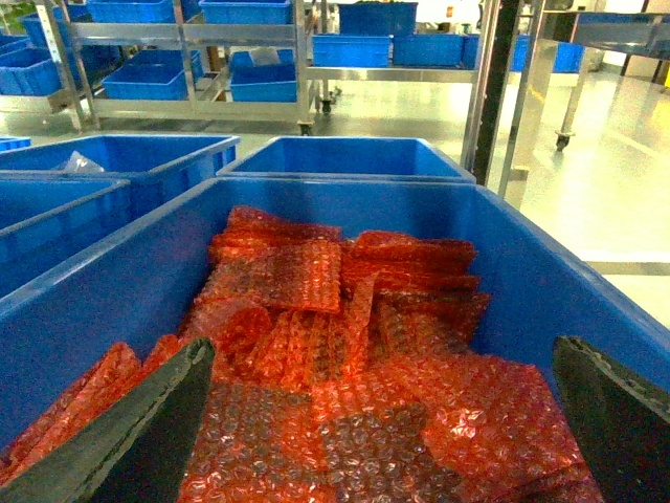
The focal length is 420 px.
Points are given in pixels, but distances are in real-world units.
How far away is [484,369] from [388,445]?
0.087 m

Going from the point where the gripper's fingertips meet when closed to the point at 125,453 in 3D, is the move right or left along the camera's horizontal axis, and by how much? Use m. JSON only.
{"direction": "left", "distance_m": 0.043}

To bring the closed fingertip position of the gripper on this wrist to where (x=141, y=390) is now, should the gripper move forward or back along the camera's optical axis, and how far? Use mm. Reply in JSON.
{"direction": "back", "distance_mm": 23}

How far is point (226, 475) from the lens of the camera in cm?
20.5

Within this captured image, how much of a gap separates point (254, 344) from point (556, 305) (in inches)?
8.72

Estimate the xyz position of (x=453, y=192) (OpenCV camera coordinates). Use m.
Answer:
(0.142, -0.087, 0.533)

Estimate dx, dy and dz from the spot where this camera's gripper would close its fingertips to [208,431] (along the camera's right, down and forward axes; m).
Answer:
(-0.080, 0.069, 0.126)

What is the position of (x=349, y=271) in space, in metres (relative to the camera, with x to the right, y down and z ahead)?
(0.008, 0.011, 0.441)

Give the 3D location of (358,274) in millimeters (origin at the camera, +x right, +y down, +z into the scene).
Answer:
(18, 13, 437)

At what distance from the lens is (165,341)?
0.936ft

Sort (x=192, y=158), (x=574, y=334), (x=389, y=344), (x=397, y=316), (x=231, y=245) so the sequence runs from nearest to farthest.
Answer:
(x=574, y=334)
(x=389, y=344)
(x=397, y=316)
(x=231, y=245)
(x=192, y=158)

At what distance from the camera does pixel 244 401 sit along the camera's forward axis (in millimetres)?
256

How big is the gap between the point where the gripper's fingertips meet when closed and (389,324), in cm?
30.4

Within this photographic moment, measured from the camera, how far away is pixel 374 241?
454 mm

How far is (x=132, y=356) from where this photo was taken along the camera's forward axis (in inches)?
11.30

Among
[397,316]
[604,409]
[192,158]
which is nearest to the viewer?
[604,409]

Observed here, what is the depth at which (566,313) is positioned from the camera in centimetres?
27.7

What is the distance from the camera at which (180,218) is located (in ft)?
1.353

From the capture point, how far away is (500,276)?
15.84 inches

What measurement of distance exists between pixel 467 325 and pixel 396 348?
121mm

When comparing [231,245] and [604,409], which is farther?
[231,245]

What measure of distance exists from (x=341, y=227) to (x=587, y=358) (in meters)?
0.464

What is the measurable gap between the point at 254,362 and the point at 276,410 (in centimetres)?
5.7

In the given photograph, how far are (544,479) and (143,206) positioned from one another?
539 millimetres

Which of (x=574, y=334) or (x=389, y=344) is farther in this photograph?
(x=389, y=344)

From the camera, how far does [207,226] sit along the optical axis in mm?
481

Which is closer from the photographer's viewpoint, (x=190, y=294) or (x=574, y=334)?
(x=574, y=334)
